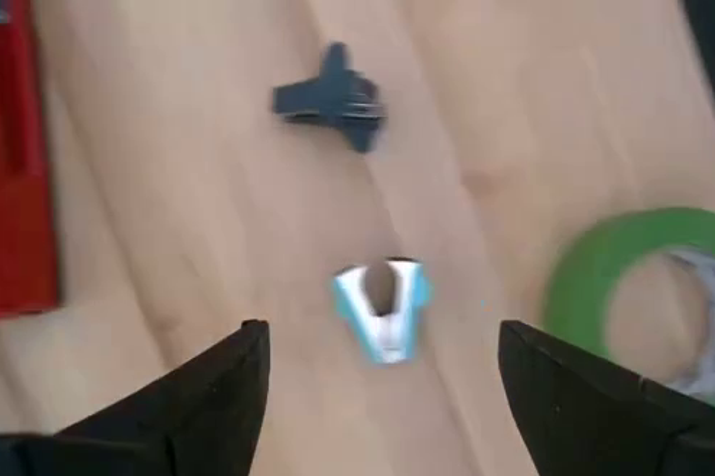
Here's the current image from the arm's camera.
Q1. Left or right of the claw is the green tape roll? Tell me briefly.
A1. Going by the photo, right.

Q2. Along the tool's pointing axis, how far past the tip is the green tape roll? No need to be exact. Tell me briefly.
A2. 13 cm.

